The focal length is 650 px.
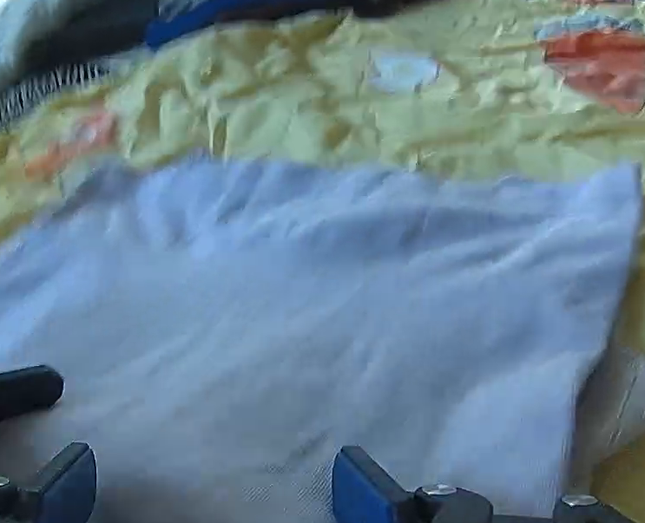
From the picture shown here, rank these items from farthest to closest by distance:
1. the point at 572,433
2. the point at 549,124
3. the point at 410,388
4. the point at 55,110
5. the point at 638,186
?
1. the point at 55,110
2. the point at 549,124
3. the point at 638,186
4. the point at 410,388
5. the point at 572,433

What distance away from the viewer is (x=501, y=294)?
0.757 feet

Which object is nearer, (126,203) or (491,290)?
(491,290)

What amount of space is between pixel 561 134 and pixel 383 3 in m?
0.318

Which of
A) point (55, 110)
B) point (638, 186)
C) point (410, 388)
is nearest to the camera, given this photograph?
point (410, 388)

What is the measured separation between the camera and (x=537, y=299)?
0.221 metres

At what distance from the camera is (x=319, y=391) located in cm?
20.9

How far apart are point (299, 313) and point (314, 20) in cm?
38.8

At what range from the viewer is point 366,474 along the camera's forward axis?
116mm

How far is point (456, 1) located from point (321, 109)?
0.877 feet

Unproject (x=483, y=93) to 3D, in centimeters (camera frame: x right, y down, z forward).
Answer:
(10.1, -10.3, 38.1)

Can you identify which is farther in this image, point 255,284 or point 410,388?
point 255,284

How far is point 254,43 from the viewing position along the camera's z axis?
1.714 ft

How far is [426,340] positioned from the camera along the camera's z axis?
0.220 metres

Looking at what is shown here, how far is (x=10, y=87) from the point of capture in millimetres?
816

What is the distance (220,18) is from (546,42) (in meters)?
0.332

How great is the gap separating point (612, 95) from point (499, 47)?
0.392 feet

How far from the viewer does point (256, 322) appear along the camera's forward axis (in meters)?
0.247

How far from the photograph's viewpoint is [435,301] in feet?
0.774

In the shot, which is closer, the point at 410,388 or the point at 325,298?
the point at 410,388

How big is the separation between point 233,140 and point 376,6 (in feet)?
0.868

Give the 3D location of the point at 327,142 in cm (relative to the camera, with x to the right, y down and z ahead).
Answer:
(0.4, -6.8, 36.7)

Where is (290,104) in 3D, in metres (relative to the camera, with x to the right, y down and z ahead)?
(-0.019, -0.101, 0.411)
